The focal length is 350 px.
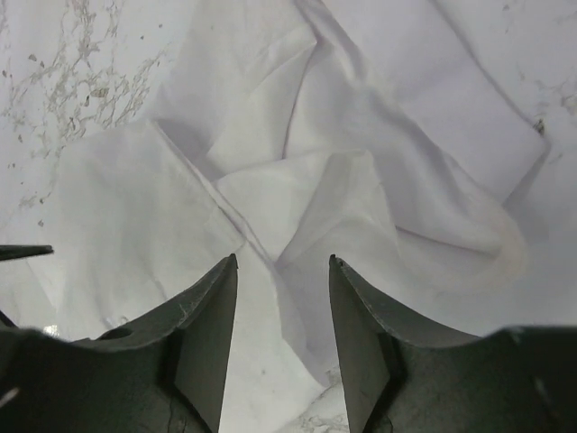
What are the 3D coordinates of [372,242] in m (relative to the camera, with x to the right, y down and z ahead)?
(0.054, 0.015, 0.220)

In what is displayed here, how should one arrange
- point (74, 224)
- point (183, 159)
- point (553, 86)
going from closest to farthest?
point (553, 86) → point (183, 159) → point (74, 224)

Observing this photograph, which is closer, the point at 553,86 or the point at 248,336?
the point at 553,86

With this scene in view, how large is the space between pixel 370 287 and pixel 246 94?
169mm

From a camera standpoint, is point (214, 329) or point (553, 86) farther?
point (553, 86)

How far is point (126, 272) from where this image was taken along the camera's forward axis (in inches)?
10.95

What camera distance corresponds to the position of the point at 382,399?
0.224 ft

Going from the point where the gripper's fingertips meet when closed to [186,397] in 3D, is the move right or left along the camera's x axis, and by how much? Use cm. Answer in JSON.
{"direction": "left", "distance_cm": 1.9}

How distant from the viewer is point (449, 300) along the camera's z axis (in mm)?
202

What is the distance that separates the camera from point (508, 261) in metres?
0.187

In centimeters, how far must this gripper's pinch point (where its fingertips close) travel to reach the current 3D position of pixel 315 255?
9.2

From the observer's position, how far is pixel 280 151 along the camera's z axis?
0.745 feet

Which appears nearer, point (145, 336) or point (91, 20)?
point (145, 336)

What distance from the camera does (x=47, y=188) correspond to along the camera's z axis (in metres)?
0.384

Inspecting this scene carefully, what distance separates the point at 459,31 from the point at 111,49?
298mm

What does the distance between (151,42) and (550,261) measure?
1.088 feet

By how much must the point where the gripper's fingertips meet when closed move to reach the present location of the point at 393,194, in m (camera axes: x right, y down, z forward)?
(0.067, -0.035, 0.064)

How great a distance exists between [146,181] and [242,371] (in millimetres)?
150

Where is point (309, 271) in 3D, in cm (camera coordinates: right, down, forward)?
(1.6, 3.7, 24.0)

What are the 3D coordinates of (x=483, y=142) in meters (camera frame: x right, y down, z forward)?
(0.108, -0.041, 0.191)

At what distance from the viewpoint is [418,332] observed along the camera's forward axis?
0.073m

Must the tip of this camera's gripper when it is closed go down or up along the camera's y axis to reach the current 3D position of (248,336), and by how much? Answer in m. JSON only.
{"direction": "down", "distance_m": 0.056}

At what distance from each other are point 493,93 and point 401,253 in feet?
0.332

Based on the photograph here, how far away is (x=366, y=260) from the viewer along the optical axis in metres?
0.222

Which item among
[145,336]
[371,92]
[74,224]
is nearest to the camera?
[145,336]

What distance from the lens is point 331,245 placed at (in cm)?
23.3

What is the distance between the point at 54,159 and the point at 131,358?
407mm
